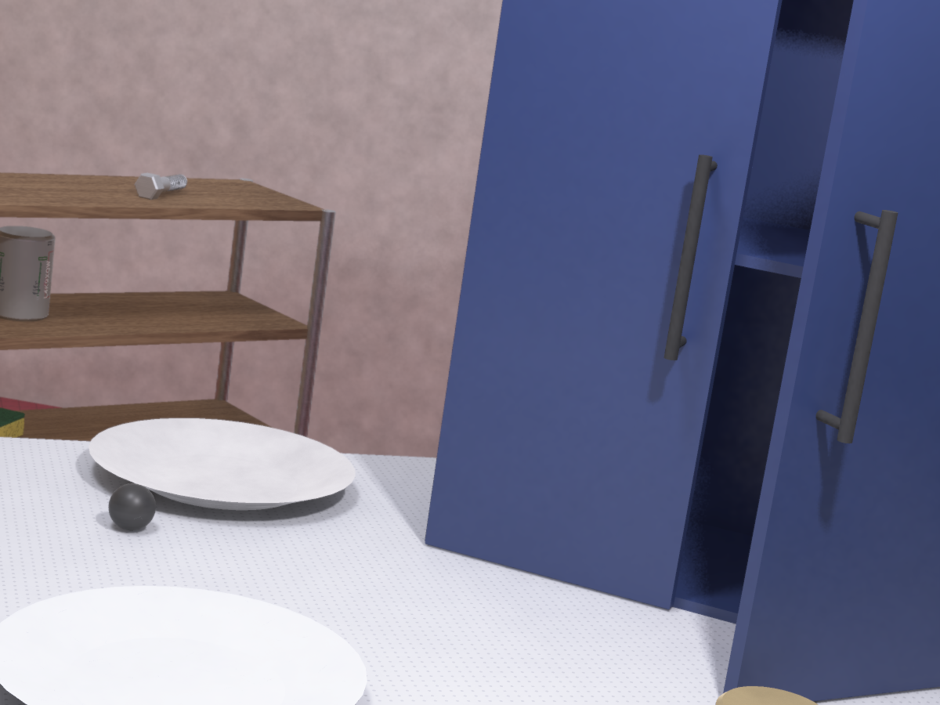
Prompt: What's the range from the camera to the ball located at x=131, y=507? Reply in plain English.
Response: The distance from the camera to the ball located at x=131, y=507 is 1.51 m.

Prompt: Relative to the camera, is the point at x=442, y=252 farther off than the plate located at x=222, y=462? (yes/no)
Response: yes

Prompt: depth of the point at x=704, y=110
Reply in plain English.
Response: The point at x=704, y=110 appears at a camera distance of 1.44 m.

Prompt: distance from the plate located at x=222, y=462 to the point at x=442, y=252? Reply in plain English.
Response: As the crow flies, the plate located at x=222, y=462 to the point at x=442, y=252 is 2.37 m.

Prompt: Measure how far the point at x=685, y=476 and the point at x=929, y=633 are from each other. Reply in plain English.
Response: Straight-line distance, the point at x=685, y=476 to the point at x=929, y=633: 0.23 m.

Prompt: Depth of the point at x=250, y=695 from the viewer? Reply in plain English.
Response: The camera sees the point at x=250, y=695 at a depth of 1.24 m.

